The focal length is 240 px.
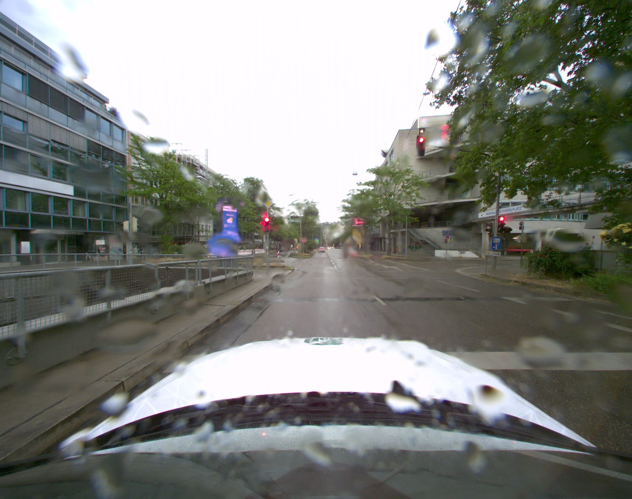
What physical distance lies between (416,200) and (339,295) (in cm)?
3917

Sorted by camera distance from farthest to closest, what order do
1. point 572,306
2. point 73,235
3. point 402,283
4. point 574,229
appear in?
1. point 574,229
2. point 73,235
3. point 402,283
4. point 572,306

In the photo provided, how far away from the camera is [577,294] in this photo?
24.8ft

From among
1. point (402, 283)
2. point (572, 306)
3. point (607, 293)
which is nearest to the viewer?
point (572, 306)

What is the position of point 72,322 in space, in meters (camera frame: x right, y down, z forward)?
(-11.05, 3.26, 10.53)

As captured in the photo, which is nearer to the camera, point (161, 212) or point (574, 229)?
point (161, 212)

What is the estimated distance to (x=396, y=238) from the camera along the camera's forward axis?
2061 inches

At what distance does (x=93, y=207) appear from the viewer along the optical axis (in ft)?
93.3

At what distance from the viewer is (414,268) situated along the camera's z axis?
18391 millimetres

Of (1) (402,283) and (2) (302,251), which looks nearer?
(1) (402,283)

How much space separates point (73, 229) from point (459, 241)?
157 feet

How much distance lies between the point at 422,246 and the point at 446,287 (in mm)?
35494

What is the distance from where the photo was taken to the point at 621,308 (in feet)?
19.5

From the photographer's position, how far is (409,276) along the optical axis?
13.0 meters

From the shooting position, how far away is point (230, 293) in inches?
289

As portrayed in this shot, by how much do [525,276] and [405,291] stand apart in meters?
6.70

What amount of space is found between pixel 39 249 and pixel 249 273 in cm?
2349

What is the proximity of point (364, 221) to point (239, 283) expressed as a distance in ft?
122

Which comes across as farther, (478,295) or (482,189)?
(482,189)

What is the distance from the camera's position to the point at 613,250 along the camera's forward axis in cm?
735

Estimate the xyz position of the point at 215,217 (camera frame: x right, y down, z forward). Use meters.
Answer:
(-15.40, -4.35, 34.66)

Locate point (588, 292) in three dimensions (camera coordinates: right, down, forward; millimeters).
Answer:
(8263, 1338, 7291)

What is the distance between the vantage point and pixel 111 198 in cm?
2627
